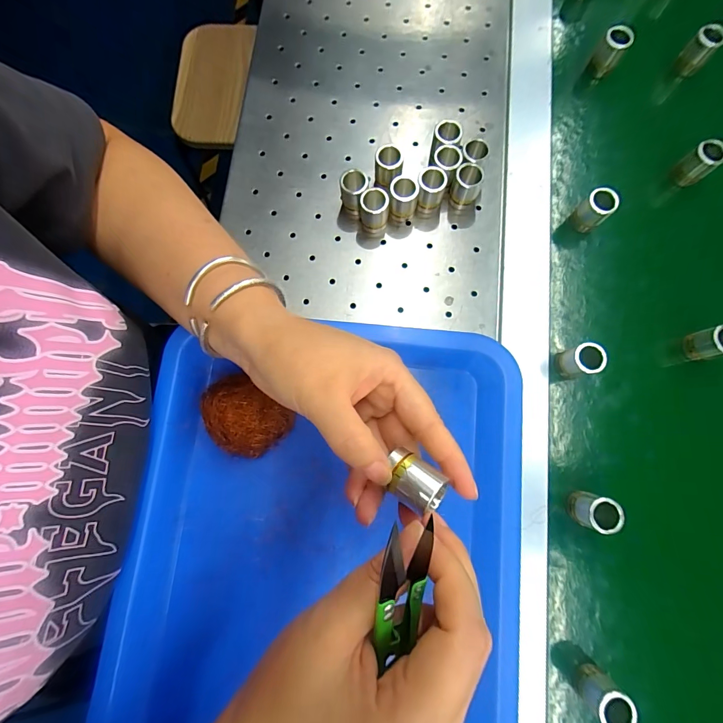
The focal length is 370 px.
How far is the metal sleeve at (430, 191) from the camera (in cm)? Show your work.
Edges: (433, 166), (431, 214)
True size ≈ 4.0 cm
Size in the image = √((433 − 431)² + (214 − 166)²) = 48 px
Distance = focal length × true size ÷ size in the image = 370 × 4.0 ÷ 48 = 30.8 cm
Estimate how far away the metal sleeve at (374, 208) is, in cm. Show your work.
Edges: (374, 186), (371, 235)
True size ≈ 3.9 cm
Size in the image = √((374 − 371)² + (235 − 186)²) = 49 px
Distance = focal length × true size ÷ size in the image = 370 × 3.9 ÷ 49 = 29.4 cm
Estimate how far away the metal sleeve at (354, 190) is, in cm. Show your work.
Edges: (360, 170), (346, 212)
True size ≈ 3.7 cm
Size in the image = √((360 − 346)² + (212 − 170)²) = 44 px
Distance = focal length × true size ÷ size in the image = 370 × 3.7 ÷ 44 = 31.1 cm
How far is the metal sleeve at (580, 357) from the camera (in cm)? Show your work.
Edges: (554, 362), (607, 356)
True size ≈ 4.0 cm
Size in the image = √((607 − 554)² + (362 − 356)²) = 53 px
Distance = focal length × true size ÷ size in the image = 370 × 4.0 ÷ 53 = 27.9 cm
